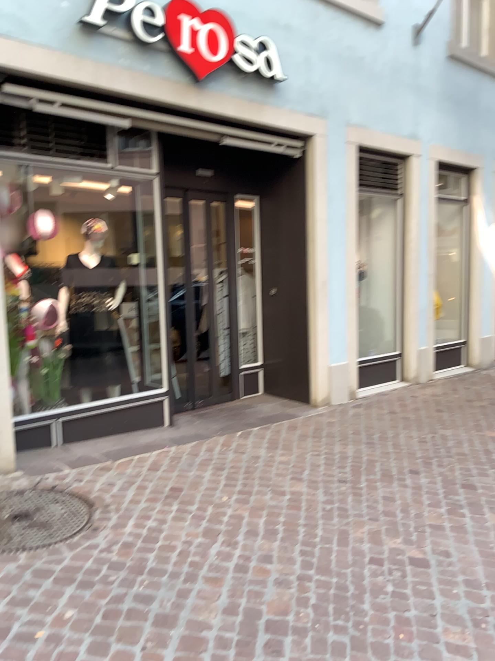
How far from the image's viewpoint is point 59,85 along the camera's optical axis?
3590 mm

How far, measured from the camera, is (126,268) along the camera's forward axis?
193 inches

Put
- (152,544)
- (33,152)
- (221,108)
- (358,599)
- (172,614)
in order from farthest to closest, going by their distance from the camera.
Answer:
(221,108)
(33,152)
(152,544)
(358,599)
(172,614)

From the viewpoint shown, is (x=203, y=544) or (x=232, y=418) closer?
(x=203, y=544)

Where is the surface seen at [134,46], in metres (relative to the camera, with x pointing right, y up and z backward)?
(-0.81, 2.00, -3.90)

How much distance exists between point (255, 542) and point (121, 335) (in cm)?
253

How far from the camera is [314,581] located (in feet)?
7.96

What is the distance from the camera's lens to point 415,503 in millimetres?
3281

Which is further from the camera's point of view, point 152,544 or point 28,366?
point 28,366

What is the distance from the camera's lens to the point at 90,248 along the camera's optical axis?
15.2ft

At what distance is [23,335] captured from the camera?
4.40m

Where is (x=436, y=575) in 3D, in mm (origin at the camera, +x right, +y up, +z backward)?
(866, -1143, -2541)

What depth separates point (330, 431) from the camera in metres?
4.62

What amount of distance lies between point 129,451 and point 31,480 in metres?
0.74

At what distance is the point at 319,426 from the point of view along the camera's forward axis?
4.77m

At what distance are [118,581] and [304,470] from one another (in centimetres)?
167

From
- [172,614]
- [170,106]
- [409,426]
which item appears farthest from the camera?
[409,426]

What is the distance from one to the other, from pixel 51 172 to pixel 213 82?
148 centimetres

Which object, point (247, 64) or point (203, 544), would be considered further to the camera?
point (247, 64)

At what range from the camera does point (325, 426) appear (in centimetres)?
477

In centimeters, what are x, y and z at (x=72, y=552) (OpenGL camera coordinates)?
(-82, -104, -254)

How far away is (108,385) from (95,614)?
8.70 feet

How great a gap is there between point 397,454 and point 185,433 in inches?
64.7
